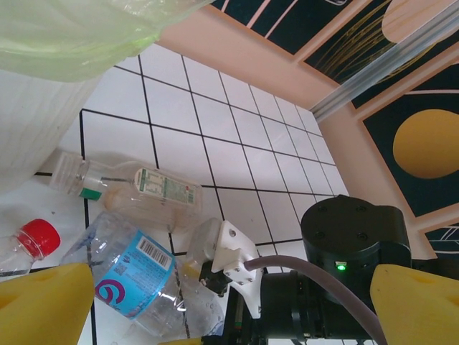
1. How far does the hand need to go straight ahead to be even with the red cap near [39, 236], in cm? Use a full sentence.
The fingertips would come level with the red cap near [39, 236] after a forward move of 11.5 cm.
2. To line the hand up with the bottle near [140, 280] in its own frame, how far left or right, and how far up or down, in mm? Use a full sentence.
To center the bottle near [140, 280] on the tool axis, the gripper moves 78 mm to the left and 121 mm down.
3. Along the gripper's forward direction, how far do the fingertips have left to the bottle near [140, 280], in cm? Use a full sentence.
Measured along the approach axis, the fingertips are short of the bottle near [140, 280] by 11.1 cm.
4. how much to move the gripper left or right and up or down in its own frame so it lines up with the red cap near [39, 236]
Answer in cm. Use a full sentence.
To line the gripper up with the red cap near [39, 236] in its own frame, it should move 15.8 cm to the left and 7.7 cm down.
